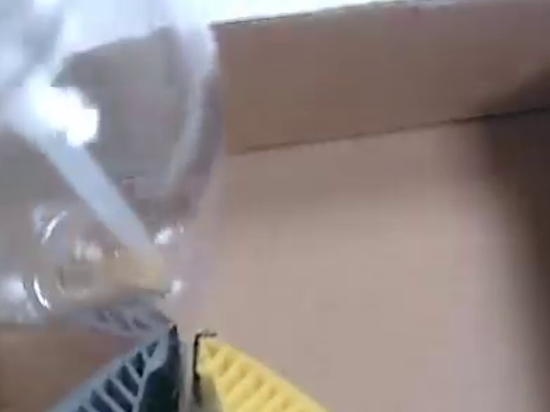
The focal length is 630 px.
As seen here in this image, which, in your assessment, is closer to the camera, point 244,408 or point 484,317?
point 244,408

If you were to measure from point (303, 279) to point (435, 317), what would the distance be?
3.3cm

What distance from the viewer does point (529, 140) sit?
0.574 feet

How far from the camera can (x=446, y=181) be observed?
0.168 m

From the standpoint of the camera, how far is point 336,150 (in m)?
0.167

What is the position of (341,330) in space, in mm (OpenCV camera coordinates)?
(16, 30, 153)

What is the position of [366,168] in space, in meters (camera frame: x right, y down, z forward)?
(0.024, -0.009, 0.166)

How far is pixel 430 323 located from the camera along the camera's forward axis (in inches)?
6.17

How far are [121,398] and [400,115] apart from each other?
0.100 metres

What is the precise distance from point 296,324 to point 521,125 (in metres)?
0.081

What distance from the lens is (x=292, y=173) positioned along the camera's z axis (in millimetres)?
164

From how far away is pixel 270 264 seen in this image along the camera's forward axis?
15.5cm

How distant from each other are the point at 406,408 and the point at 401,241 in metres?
0.041

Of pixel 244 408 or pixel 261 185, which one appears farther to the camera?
pixel 261 185

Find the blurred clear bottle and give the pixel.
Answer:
(7, 146)

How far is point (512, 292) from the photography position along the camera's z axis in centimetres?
16.2

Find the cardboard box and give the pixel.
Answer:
(407,63)

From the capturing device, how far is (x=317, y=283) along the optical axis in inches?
6.13
